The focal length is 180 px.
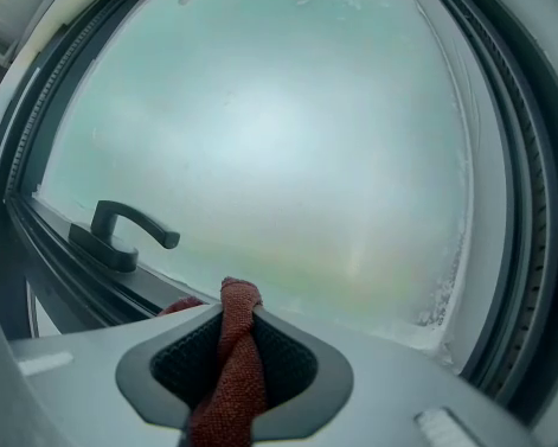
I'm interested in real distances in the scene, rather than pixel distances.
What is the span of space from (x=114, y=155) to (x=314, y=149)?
0.864ft

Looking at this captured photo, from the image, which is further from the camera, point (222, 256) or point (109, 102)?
point (109, 102)

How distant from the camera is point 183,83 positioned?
0.179 m

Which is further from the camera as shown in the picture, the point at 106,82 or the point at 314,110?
the point at 106,82

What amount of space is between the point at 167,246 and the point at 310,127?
167 millimetres

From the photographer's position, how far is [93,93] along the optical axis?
0.657ft

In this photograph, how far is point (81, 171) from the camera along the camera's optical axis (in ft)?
0.594

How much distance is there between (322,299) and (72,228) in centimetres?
28.8

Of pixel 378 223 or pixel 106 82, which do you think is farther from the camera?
pixel 106 82

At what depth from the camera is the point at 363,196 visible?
159 mm

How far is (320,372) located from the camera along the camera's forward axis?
0.171 feet

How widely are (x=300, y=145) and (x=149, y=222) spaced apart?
0.488 feet

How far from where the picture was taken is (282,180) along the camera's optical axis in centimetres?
16.2

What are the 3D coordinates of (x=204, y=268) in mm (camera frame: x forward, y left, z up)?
(158, 70, -44)

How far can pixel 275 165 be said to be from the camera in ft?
0.537

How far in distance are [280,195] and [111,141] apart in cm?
26.3

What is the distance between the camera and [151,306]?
105 mm

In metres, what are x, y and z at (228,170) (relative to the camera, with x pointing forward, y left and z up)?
(0.165, 0.048, 0.052)

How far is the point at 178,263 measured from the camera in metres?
0.159

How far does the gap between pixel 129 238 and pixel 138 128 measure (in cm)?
15.2

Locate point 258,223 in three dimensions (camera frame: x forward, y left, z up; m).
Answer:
(0.160, 0.018, 0.000)
